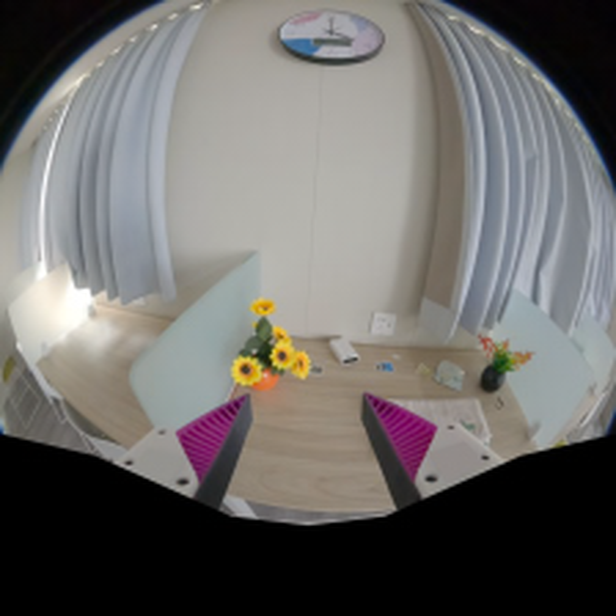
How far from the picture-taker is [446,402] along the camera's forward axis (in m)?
0.595

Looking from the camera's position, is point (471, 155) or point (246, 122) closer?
point (471, 155)

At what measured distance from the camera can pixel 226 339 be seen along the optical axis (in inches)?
22.58

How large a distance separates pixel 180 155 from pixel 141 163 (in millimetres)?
147

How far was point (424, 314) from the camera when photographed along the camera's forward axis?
73.2cm

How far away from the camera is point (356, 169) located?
622 millimetres

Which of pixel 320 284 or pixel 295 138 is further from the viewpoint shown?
pixel 320 284

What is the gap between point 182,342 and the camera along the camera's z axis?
0.375 metres

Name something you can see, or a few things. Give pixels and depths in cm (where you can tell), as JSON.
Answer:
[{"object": "small plant", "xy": [499, 361], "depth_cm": 61.3}, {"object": "wall clock", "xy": [328, 37]}, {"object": "wooden table", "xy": [309, 455], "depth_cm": 48.0}]

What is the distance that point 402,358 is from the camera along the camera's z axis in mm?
819

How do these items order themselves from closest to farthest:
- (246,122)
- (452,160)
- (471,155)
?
(471,155) < (452,160) < (246,122)

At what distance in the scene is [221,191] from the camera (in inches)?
26.88

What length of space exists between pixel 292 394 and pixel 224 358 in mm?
222

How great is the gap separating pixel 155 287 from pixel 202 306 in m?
0.555

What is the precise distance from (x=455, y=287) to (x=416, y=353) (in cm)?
33.9

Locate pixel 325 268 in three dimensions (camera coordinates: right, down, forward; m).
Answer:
(0.057, -0.128, 0.779)

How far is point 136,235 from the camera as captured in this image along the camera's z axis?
0.671 metres

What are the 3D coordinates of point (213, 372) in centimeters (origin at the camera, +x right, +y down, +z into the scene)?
(-22.0, 15.1, 51.1)
